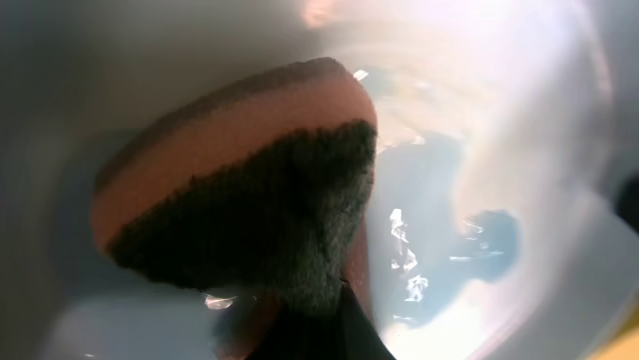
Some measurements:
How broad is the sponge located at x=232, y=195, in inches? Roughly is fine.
2 inches

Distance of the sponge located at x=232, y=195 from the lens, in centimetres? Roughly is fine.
7 centimetres

